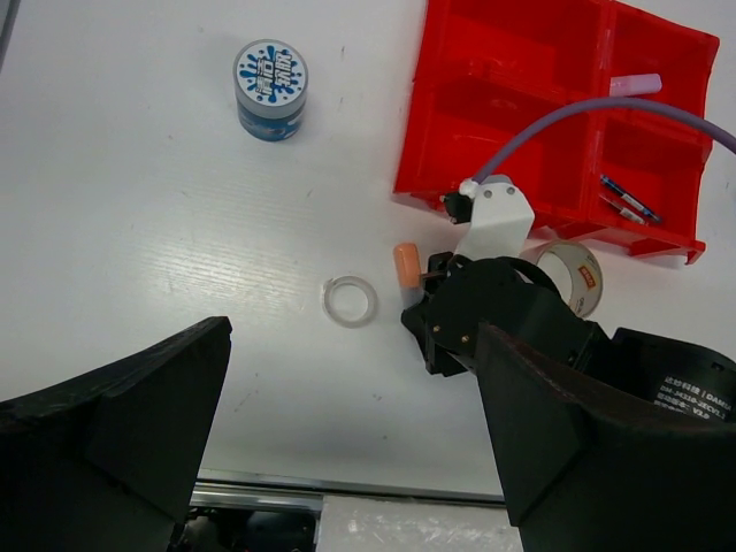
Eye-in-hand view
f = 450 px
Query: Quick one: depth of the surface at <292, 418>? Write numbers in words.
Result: seventeen inches
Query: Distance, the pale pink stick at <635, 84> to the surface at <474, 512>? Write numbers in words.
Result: twenty inches
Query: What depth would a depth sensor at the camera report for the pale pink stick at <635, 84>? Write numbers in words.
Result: twenty-one inches
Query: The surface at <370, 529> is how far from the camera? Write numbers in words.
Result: seventeen inches
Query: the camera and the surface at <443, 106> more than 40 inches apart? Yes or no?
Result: no
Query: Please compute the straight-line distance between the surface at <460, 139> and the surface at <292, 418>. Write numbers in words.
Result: thirteen inches
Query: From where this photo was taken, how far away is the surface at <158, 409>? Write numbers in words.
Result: four inches
